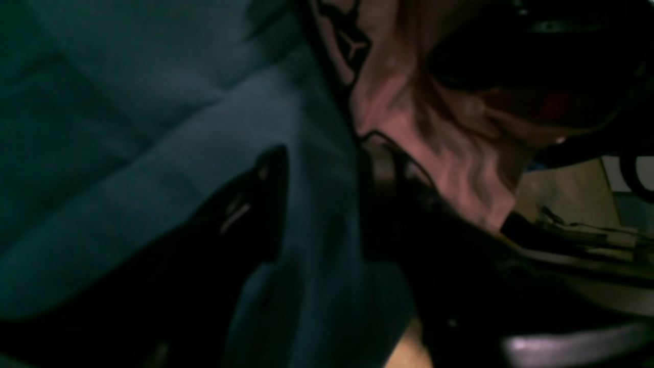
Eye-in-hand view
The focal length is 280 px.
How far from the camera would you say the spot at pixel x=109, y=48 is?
Roughly 80 mm
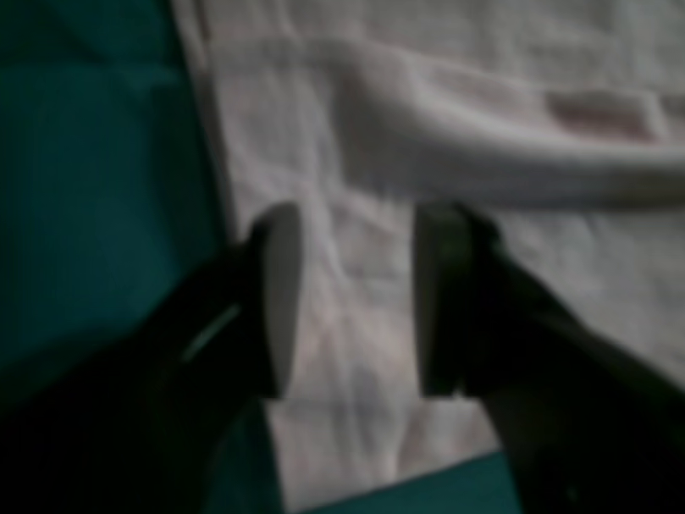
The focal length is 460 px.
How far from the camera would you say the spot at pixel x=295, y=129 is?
Roughly 151 mm
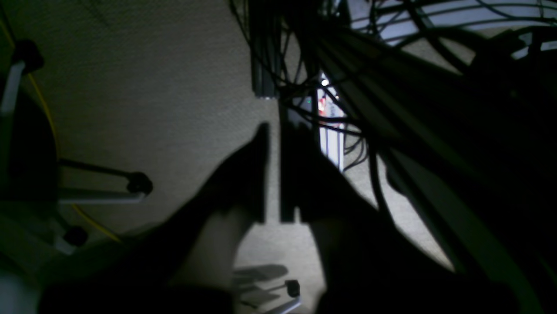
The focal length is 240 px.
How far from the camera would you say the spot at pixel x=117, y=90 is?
Roughly 608 mm
